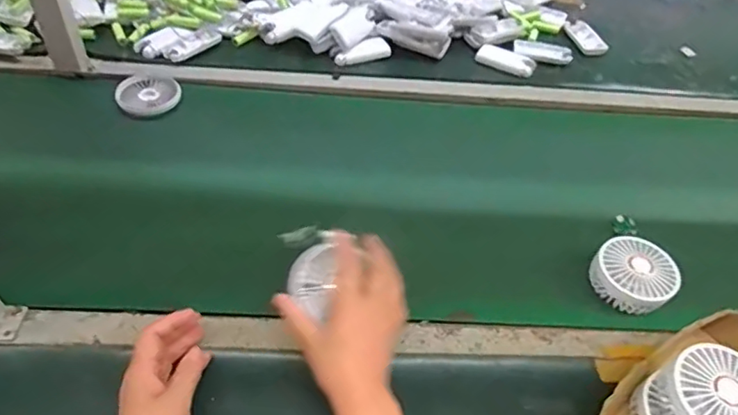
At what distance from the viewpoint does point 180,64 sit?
0.830 metres

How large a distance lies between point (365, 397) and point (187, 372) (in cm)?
15.8

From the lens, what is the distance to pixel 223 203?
0.658 m

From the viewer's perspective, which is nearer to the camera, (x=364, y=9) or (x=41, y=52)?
(x=41, y=52)

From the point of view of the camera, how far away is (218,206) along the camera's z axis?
0.649 meters

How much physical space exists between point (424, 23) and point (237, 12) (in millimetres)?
303

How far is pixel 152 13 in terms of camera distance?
87.3 cm

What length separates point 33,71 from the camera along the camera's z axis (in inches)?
31.31

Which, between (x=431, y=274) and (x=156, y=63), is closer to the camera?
(x=431, y=274)

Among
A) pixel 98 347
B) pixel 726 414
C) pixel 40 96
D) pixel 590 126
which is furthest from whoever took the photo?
pixel 590 126

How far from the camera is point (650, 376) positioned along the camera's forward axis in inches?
20.26

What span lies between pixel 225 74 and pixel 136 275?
0.357m

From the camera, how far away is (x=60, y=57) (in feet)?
2.565

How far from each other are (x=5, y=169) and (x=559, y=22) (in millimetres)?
895

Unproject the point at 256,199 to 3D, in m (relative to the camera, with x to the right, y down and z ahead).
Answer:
(-0.142, -0.009, 0.678)

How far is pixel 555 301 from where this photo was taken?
0.687 meters

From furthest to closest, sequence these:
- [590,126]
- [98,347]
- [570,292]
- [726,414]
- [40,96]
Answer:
[590,126], [40,96], [570,292], [98,347], [726,414]

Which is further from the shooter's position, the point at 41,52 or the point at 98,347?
the point at 41,52

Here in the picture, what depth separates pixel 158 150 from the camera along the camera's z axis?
0.722m

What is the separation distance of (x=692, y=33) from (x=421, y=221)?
2.237 feet

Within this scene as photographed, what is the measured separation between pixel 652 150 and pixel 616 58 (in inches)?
7.78

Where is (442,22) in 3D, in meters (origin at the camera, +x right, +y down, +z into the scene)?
(0.116, -0.297, 0.920)

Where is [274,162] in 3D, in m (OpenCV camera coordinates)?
(-0.130, -0.060, 0.743)
